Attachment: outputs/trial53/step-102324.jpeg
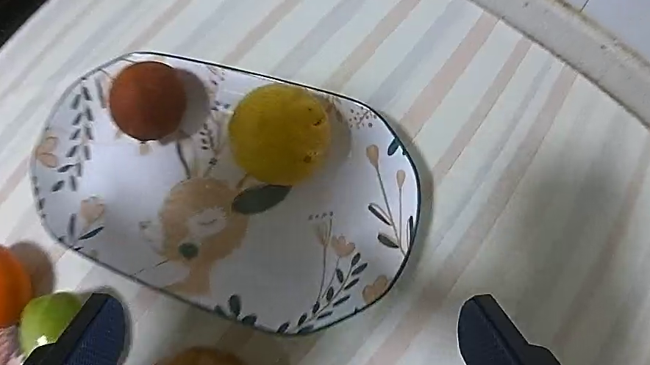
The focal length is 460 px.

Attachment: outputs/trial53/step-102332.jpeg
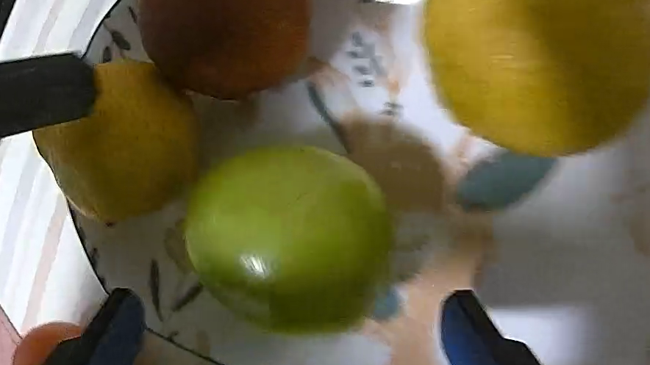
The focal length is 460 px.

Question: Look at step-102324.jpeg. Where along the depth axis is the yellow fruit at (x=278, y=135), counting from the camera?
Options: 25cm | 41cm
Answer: 25cm

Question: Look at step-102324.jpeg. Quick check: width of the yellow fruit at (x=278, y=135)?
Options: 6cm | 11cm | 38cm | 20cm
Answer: 6cm

